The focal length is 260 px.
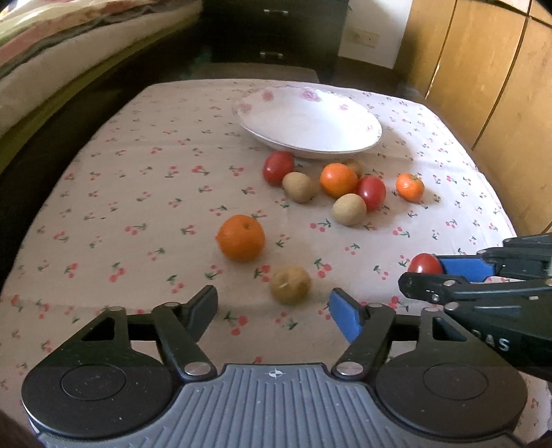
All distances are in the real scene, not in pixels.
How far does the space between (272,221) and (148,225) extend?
0.11 metres

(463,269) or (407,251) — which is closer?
(463,269)

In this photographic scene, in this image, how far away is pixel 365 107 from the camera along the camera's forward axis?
396mm

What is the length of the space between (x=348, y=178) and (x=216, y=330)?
0.17 meters

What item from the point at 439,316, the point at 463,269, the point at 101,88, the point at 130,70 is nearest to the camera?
the point at 439,316

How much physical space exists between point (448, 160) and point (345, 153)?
215 millimetres

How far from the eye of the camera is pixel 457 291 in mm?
109

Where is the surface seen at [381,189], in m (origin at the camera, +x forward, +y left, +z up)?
(0.228, -0.100, 0.041)

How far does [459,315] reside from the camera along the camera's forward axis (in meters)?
0.09

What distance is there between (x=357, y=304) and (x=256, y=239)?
91 millimetres

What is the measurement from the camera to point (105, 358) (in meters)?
0.06

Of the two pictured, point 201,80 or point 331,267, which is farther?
point 201,80

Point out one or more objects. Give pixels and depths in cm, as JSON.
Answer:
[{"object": "orange", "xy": [240, 237], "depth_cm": 17.5}, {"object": "brown kiwi", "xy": [290, 284], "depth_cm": 16.1}]

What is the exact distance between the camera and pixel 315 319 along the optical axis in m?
0.17

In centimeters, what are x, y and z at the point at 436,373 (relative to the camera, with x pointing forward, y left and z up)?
(5.0, -4.2, -3.7)

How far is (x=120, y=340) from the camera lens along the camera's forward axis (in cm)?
6.5

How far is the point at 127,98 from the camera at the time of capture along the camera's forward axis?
38.2 cm

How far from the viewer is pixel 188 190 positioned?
0.758ft
